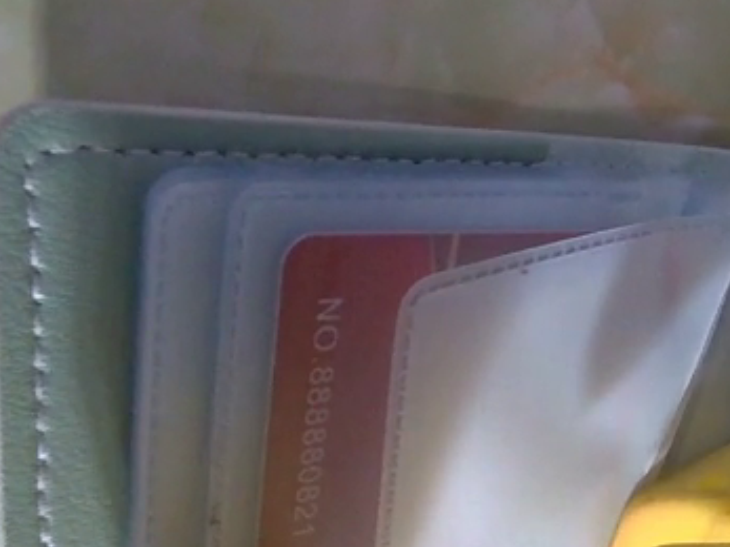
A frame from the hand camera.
What distance separates the red credit card at [320, 453] from the camera?
A: 8.6 cm
B: 13.9 cm
=> A
The red credit card at [320, 453] is how far from the card holder at [57, 369]?
A: 5.2 cm
B: 2.7 cm
C: 18.7 cm
D: 9.8 cm
=> B
i need the depth for the spot at [520, 280]
A: 16.1 cm
B: 27.5 cm
C: 9.4 cm
D: 47.0 cm
=> C
In three-dimensional space, how far apart are the spot at [398, 1] and the spot at [390, 213]?
=> 2.1 cm.
Work out how far the card holder at [57, 369] is from the camera's viewpoint.
A: 7.8 cm
B: 5.4 cm
=> A
Compute the depth of the spot at [398, 1] in camera coordinates.
A: 14.5 cm
B: 5.0 cm
C: 2.9 cm
D: 8.5 cm
=> D
